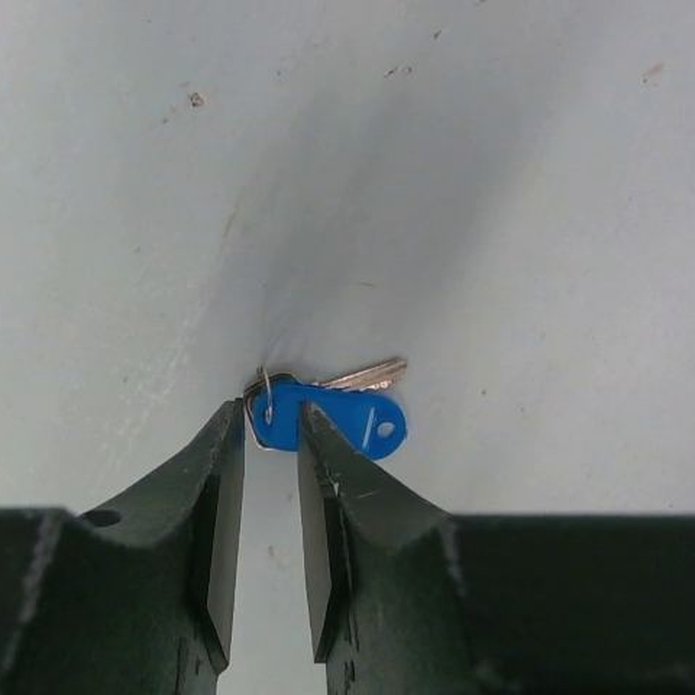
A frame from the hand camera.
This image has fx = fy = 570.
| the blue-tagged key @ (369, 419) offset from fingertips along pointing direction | 0.015 metres. |
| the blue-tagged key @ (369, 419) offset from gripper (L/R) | 0.031 metres to the right. |
